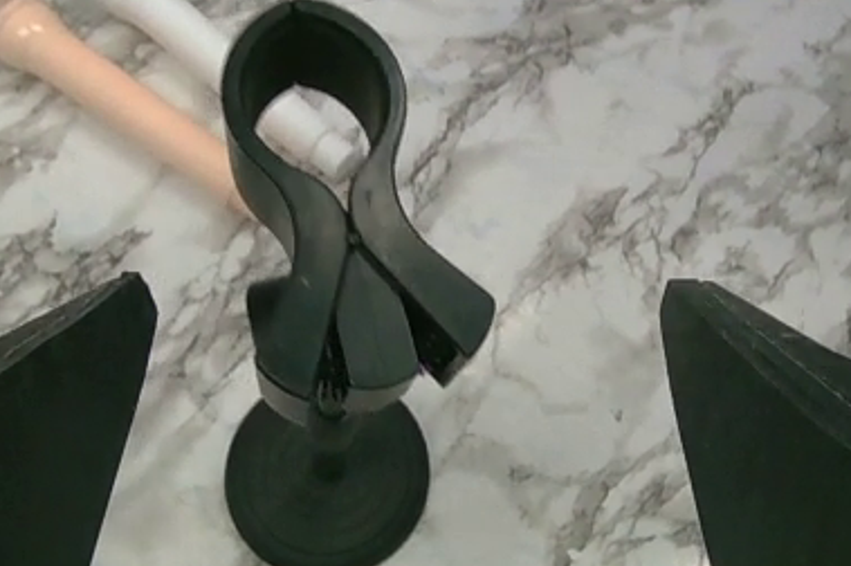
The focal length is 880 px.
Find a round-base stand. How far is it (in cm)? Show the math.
Pixel: (317, 513)
Edges: (225, 491), (427, 491)
Span in the image = 427 - 225 = 202 px
True span ~ 10.7 cm
Depth = focal length * true span / span in the image = 880 * 10.7 / 202 = 46.6 cm
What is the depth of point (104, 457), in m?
0.128
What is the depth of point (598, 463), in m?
0.503
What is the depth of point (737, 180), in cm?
60.6
